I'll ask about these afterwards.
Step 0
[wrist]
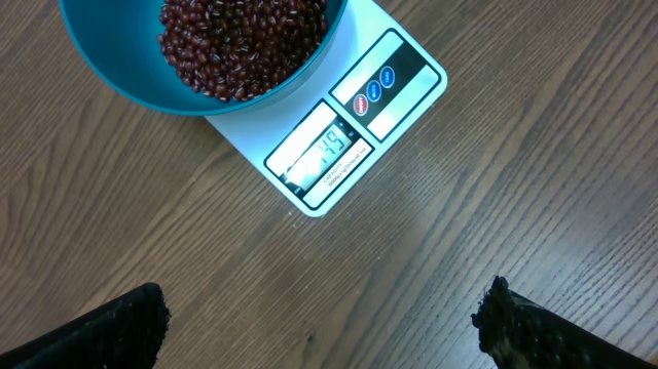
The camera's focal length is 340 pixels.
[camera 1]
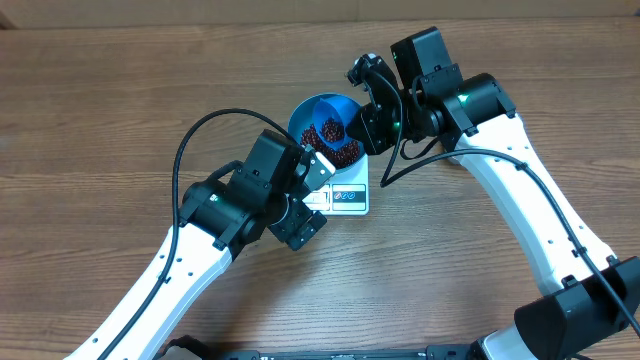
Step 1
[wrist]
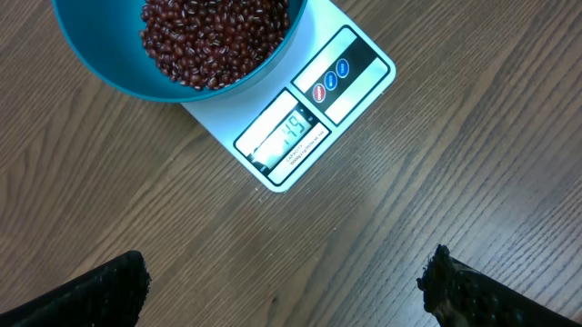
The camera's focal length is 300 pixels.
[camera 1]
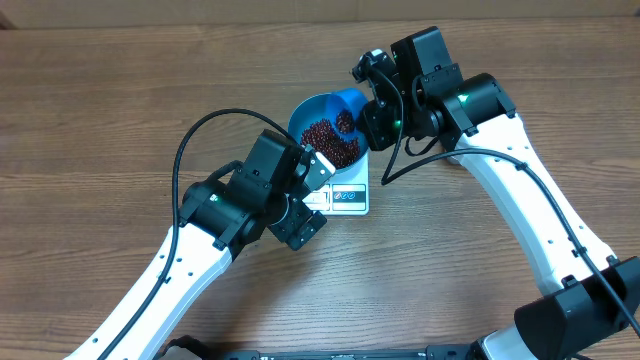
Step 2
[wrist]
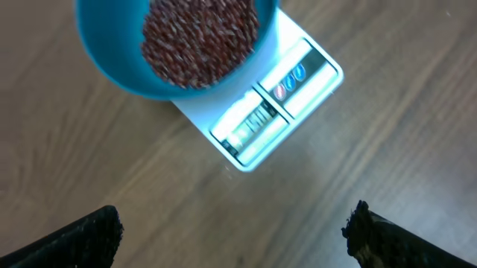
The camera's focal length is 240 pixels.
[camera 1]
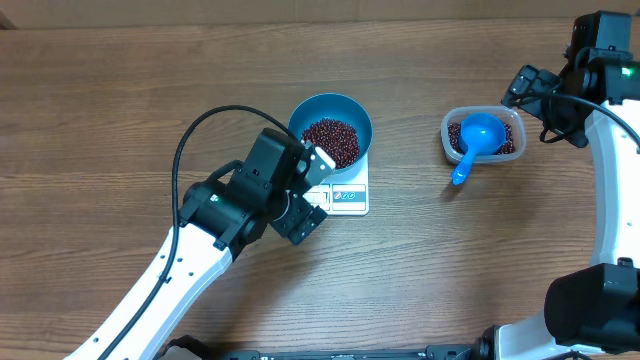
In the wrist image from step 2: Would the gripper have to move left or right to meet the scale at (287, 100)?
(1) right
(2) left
(1) right
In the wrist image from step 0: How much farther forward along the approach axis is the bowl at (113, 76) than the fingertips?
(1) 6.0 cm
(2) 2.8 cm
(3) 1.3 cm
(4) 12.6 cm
(4) 12.6 cm
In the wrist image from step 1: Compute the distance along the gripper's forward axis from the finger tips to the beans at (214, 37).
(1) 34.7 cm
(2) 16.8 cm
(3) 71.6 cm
(2) 16.8 cm
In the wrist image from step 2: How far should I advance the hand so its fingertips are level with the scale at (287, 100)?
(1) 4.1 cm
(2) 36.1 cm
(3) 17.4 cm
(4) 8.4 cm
(3) 17.4 cm
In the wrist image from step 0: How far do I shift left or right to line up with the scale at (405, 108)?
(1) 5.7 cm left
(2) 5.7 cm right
(2) 5.7 cm right
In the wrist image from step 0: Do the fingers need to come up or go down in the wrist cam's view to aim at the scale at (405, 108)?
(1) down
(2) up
(2) up
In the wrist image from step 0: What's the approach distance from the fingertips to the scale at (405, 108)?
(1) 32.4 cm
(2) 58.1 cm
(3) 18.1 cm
(3) 18.1 cm
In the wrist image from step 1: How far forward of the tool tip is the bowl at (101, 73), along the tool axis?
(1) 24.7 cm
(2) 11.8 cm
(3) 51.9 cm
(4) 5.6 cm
(2) 11.8 cm
